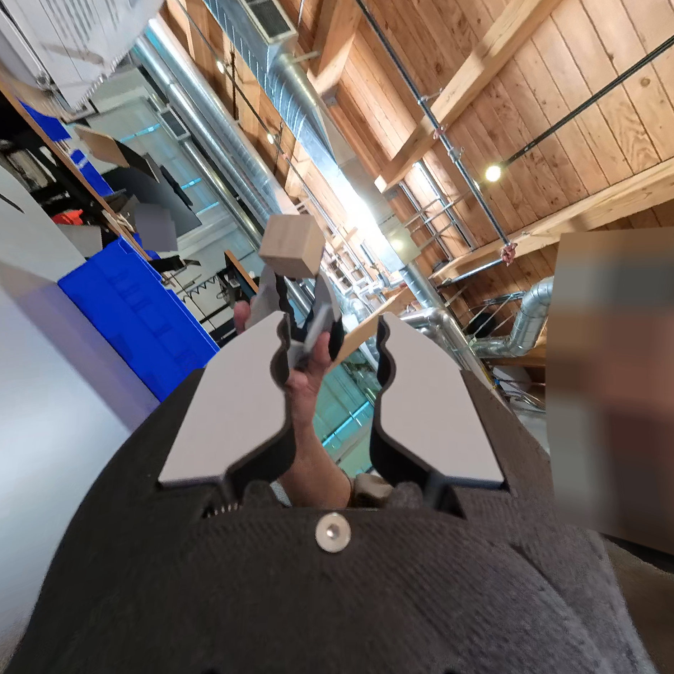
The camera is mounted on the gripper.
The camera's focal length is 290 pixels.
depth order point x=105, y=454 vs point x=377, y=133 - farther	point x=377, y=133
depth order point x=526, y=606 vs point x=61, y=14 - farther	point x=61, y=14
depth order point x=132, y=383 vs point x=259, y=103 - farther	point x=259, y=103
point-to-point distance point x=61, y=14–point x=105, y=454 (cm)	36.2
distance between point x=526, y=606 and point x=373, y=65 (cm)	383.1
point x=373, y=65 depth (cm)	277.3
